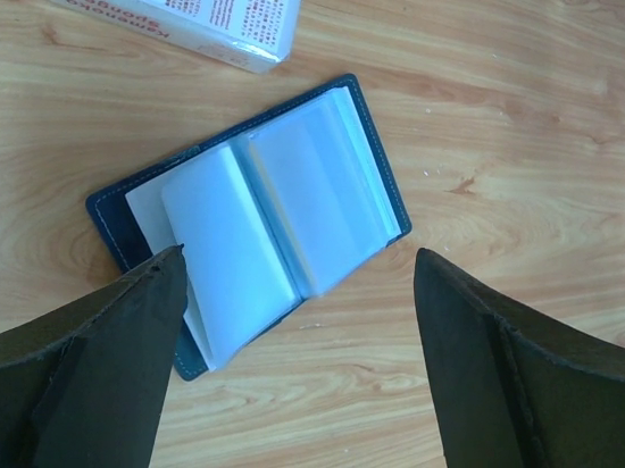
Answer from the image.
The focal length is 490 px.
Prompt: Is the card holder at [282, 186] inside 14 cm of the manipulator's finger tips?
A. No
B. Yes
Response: B. Yes

